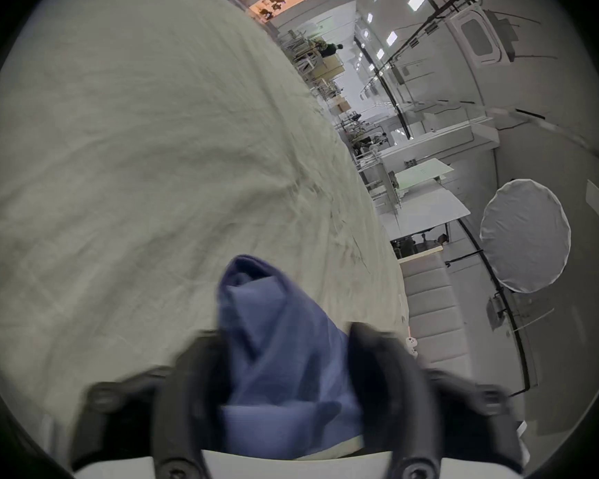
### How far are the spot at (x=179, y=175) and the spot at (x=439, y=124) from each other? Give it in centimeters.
My estimate is 833.6 cm.

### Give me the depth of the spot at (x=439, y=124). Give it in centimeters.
About 515.1 cm from the camera.

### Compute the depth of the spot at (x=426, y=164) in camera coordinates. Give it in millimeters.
Its depth is about 3880 mm.

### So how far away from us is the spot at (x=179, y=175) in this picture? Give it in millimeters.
Roughly 108 mm.

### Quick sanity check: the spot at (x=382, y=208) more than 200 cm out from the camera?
yes

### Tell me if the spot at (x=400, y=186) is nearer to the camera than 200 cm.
no

